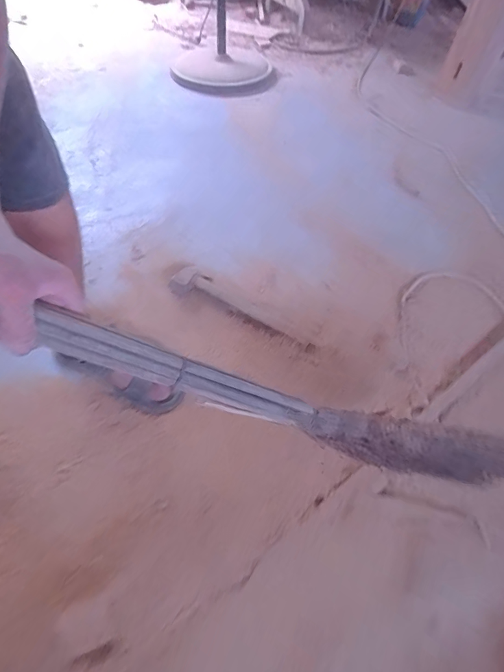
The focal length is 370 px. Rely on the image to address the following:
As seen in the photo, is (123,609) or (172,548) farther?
(172,548)

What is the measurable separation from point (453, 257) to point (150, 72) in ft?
4.82

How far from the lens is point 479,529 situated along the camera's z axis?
1.931 ft

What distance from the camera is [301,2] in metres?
1.87

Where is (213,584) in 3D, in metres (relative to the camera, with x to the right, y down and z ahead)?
(-0.052, 0.323, 0.518)

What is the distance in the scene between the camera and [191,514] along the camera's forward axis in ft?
1.86

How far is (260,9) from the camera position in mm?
2037

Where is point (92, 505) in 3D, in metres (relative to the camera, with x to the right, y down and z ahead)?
(-0.234, 0.245, 0.562)

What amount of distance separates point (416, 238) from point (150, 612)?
3.453 feet

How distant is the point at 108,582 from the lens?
19.43 inches

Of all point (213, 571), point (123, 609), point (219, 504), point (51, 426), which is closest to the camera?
point (123, 609)

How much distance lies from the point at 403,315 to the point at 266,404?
52.4 cm

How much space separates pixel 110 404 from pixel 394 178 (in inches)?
42.39

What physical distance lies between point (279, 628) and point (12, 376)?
60.5 centimetres

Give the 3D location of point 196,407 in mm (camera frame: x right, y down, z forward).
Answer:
(-96, 122, 659)

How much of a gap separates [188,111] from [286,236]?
758 mm

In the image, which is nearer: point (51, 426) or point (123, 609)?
point (123, 609)

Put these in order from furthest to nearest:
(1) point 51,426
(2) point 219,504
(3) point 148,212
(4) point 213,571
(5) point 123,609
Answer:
(3) point 148,212 → (1) point 51,426 → (2) point 219,504 → (4) point 213,571 → (5) point 123,609

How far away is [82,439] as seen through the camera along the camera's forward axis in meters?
0.63

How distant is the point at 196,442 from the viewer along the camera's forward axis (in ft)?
2.07

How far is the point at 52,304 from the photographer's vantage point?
33.3cm

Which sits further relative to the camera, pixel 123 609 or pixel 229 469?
pixel 229 469

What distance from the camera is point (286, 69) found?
1.69m
